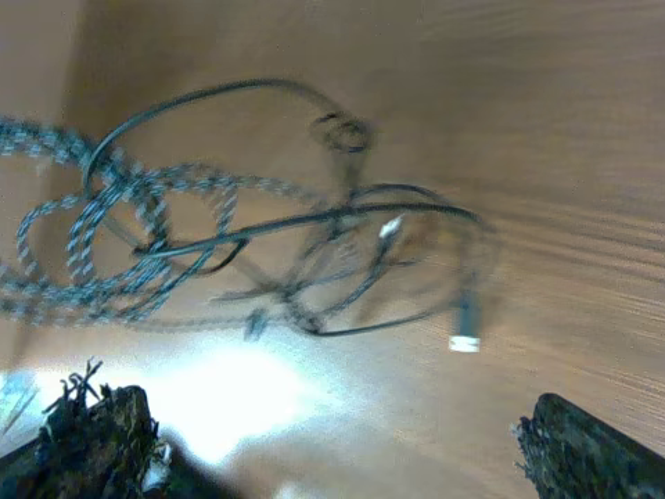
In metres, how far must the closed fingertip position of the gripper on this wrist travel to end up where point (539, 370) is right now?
0.27

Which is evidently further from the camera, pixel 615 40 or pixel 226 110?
pixel 226 110

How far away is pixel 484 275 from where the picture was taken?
34.3 cm

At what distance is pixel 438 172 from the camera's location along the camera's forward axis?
14.73 inches

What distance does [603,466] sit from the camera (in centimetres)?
6.8

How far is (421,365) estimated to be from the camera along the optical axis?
36.7 centimetres

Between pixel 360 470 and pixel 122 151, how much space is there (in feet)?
1.88

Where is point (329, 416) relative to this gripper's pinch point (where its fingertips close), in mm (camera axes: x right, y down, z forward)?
(-5, 121, 323)

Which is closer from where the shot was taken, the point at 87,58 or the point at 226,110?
the point at 226,110

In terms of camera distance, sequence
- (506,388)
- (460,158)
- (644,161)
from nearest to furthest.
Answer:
(644,161) < (506,388) < (460,158)

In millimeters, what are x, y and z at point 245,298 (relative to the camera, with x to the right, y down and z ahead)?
(-95, 54, 499)

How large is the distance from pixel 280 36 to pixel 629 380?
0.47 m

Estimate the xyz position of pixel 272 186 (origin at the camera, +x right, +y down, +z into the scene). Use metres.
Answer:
(-0.065, -0.068, 0.491)

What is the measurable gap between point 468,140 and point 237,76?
1.034 feet

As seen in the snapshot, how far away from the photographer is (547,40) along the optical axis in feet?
1.08

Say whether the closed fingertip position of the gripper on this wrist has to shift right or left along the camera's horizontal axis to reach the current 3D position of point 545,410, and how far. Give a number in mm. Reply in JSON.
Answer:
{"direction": "right", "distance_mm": 40}

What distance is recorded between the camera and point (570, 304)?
0.30m

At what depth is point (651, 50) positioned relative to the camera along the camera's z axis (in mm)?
289

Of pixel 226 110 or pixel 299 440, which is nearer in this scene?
pixel 299 440

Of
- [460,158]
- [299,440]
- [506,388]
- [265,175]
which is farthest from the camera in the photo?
[265,175]

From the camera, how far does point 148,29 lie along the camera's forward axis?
68.0 cm

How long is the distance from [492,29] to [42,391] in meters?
0.87

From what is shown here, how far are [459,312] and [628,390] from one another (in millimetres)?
122

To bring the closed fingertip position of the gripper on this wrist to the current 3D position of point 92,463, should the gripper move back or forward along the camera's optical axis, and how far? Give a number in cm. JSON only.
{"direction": "back", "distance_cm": 2.1}

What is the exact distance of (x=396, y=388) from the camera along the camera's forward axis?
1.241 feet

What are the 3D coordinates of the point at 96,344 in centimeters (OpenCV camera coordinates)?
(-35.5, 14.3, 68.4)

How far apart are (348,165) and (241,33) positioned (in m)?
0.25
